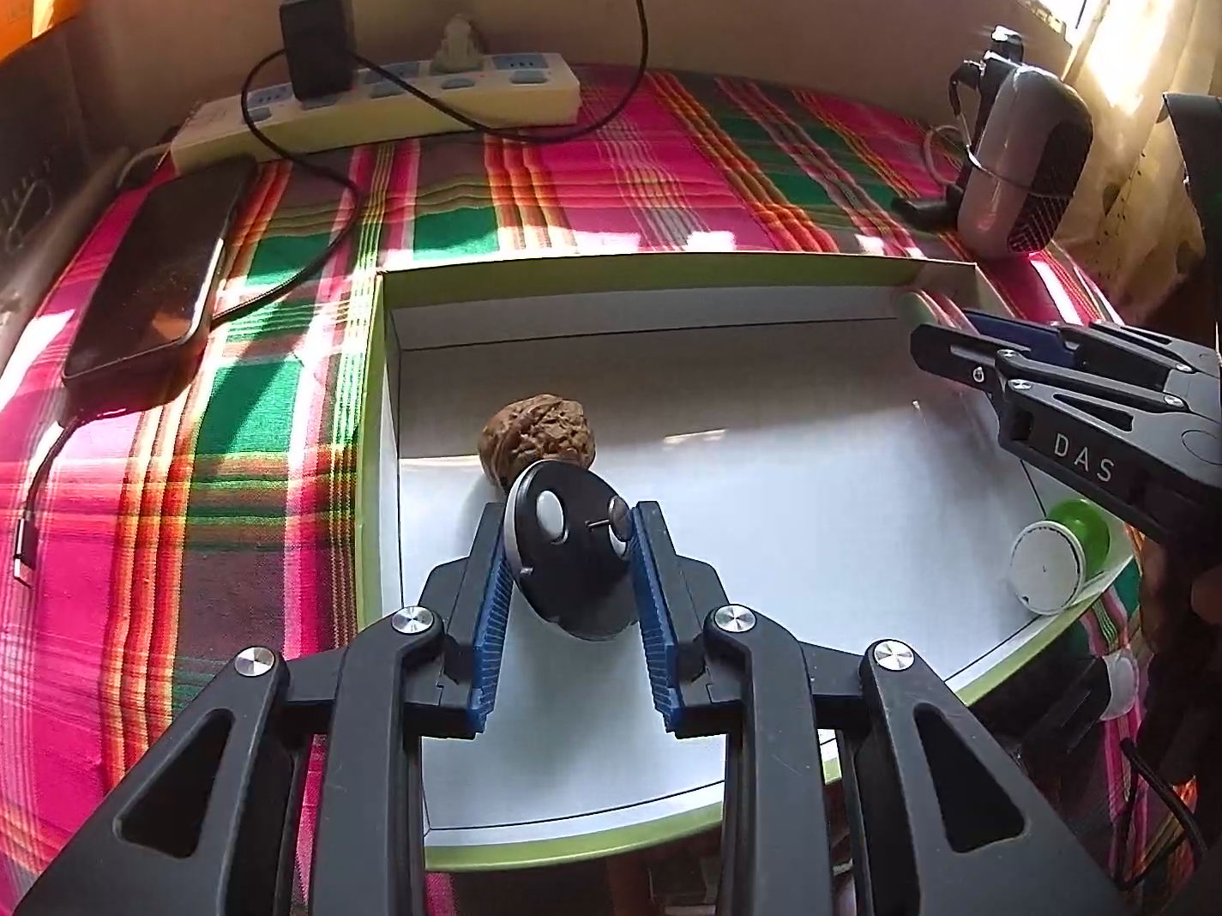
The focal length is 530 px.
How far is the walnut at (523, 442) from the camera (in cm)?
13.0
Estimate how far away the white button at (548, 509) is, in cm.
11.2
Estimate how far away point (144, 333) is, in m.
0.153
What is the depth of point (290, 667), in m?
0.067
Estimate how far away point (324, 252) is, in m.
0.200
